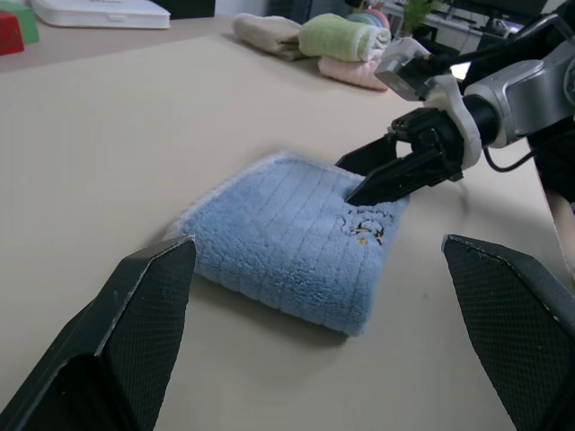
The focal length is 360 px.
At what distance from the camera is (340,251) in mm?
203

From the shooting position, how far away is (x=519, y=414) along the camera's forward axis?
68 mm

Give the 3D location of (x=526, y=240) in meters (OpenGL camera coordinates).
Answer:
(0.224, -0.022, -0.330)

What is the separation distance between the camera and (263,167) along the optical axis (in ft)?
0.888

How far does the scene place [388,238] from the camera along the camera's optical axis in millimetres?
233

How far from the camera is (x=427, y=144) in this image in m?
0.268

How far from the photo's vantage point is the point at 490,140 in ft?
0.954

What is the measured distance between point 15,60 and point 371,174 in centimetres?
41.5

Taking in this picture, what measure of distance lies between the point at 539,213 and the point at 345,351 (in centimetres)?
32.0

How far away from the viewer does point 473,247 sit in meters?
0.087

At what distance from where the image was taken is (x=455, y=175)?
27.7 centimetres

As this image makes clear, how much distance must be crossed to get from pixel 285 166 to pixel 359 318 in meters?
0.140

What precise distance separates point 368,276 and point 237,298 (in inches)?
2.87

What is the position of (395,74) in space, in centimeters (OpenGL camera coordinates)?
(9.7, 13.0, -31.8)

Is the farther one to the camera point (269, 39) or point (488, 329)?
point (269, 39)

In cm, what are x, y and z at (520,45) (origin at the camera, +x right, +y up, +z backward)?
(19.5, 14.5, -29.3)

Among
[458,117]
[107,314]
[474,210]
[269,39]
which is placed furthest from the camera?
[269,39]

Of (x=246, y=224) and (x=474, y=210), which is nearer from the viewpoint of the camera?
(x=246, y=224)

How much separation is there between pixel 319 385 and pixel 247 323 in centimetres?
4.7

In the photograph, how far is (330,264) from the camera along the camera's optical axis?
7.55 inches

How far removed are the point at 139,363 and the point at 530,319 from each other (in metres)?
0.073

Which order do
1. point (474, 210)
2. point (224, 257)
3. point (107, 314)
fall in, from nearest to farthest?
point (107, 314)
point (224, 257)
point (474, 210)

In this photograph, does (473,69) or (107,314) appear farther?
(473,69)
